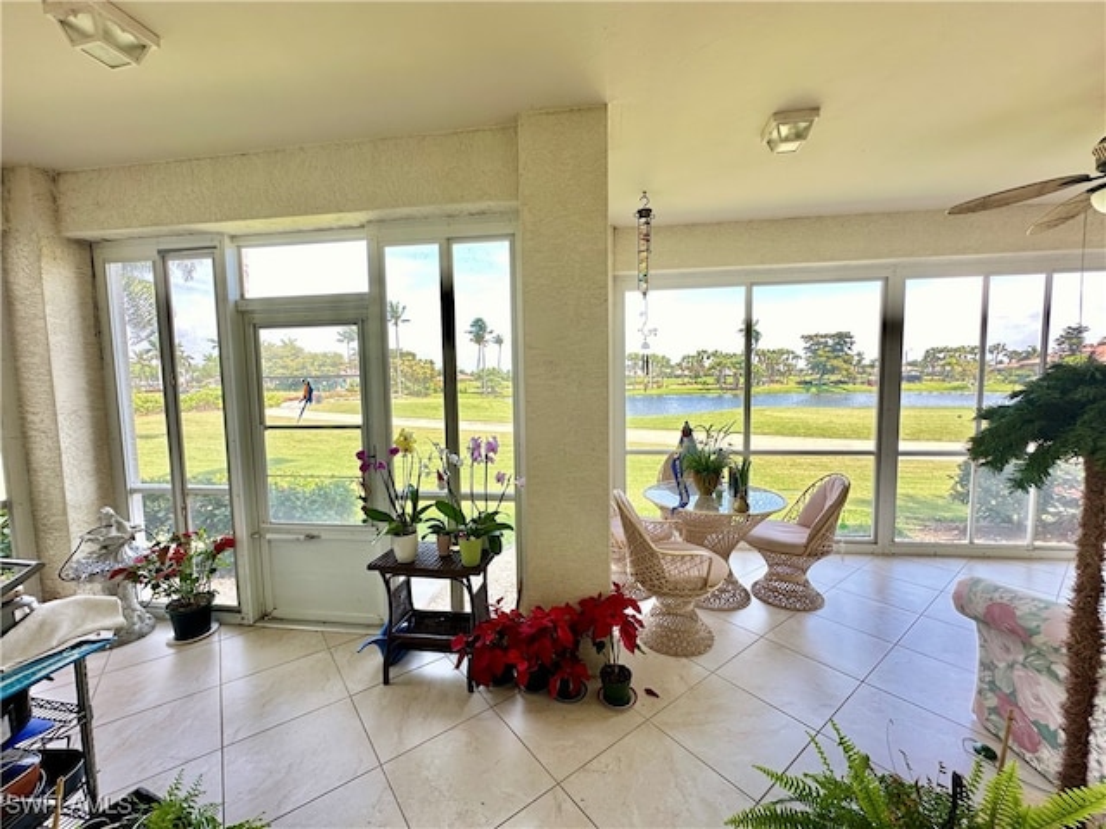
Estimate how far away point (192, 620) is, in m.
2.561
